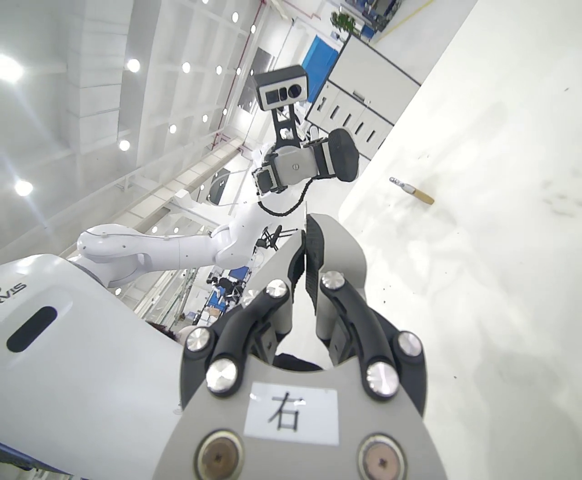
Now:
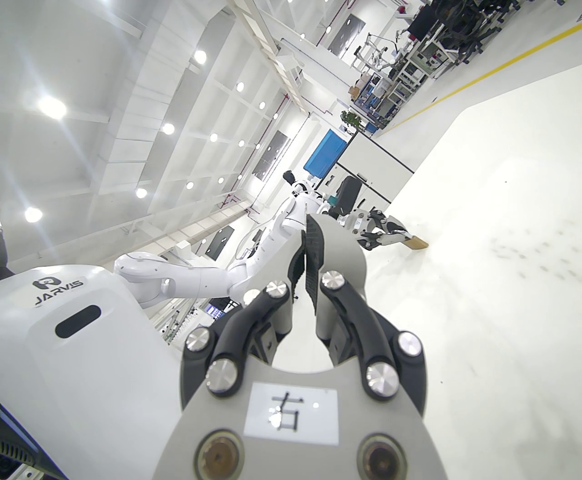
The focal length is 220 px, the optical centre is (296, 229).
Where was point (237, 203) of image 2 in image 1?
[228, 142]
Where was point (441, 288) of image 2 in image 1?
[459, 252]
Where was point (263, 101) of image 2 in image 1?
[235, 11]
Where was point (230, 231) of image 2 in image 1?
[226, 173]
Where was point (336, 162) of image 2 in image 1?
[327, 80]
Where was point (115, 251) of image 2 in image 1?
[117, 209]
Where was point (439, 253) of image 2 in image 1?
[457, 200]
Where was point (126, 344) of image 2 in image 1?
[96, 340]
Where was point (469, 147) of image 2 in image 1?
[503, 37]
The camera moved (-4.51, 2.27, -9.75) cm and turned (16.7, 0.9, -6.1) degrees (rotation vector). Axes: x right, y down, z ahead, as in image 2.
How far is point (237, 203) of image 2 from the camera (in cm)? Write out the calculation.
Match in image 1: (228, 142)
Lens distortion: small
With the camera's turn undone = (228, 142) rotated by (-16.7, -0.9, 6.1) degrees = (235, 204)
Parallax in x = 235 - 237 = -2 px, too small to triangulate
Estimated depth ~ 613.7 cm
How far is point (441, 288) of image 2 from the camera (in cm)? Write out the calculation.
Match in image 1: (459, 252)
Lens distortion: small
With the camera's turn undone = (459, 252) rotated by (-16.7, -0.9, 6.1) degrees = (461, 339)
Parallax in y = 339 - 288 = 51 px
Pixels from centre = 339 - 229 = 110 px
Depth = (focal length * move down - pixels from centre * move ahead) / parallax = (220 * 2.27 - 110 * (-9.75)) / 51 = (499.4 - (-1072.5)) / 51 = 1571.9 / 51 = 30.8 cm
